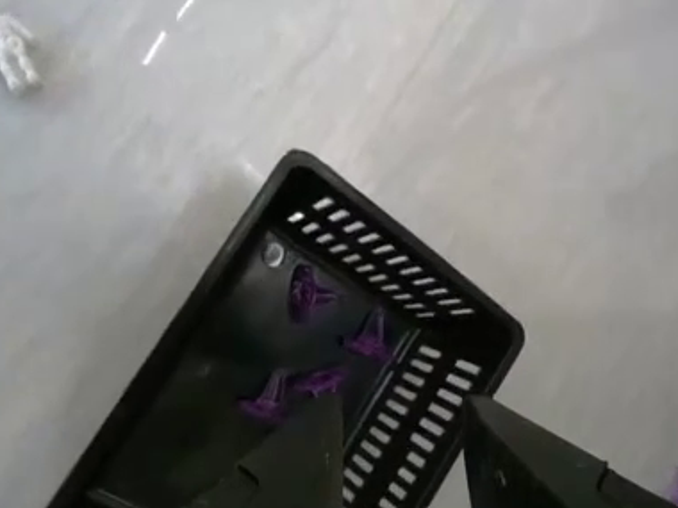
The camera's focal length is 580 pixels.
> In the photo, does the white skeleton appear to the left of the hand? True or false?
True.
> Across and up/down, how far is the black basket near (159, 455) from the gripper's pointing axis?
Left: 3.4 in, down: 2.8 in.
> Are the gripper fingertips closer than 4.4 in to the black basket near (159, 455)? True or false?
False.
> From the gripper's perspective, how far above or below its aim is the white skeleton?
Up: 3.1 in.
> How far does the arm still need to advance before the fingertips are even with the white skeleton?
4.2 in.
